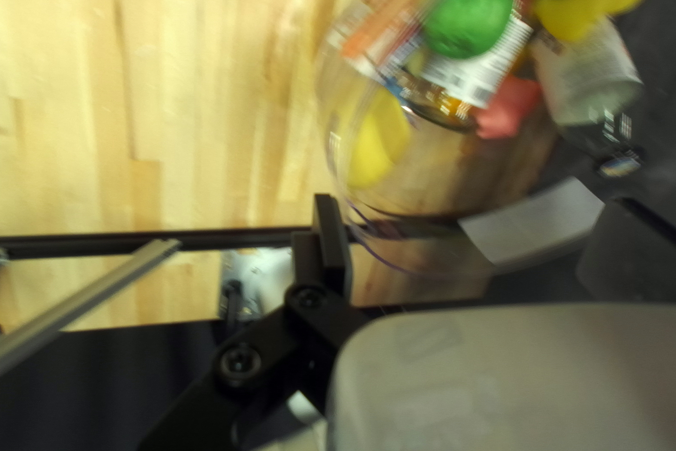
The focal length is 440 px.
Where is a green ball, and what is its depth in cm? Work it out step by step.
Position in the image: (467, 22)
Endpoints: (423, 29), (504, 29)
Apparent size = 504 - 423 = 81 px
Real size ≈ 6.1 cm
Depth = focal length * real size / apparent size = 440 * 6.1 / 81 = 33.1 cm
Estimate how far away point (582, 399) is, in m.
0.063
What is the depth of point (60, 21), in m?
0.401
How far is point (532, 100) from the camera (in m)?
0.466
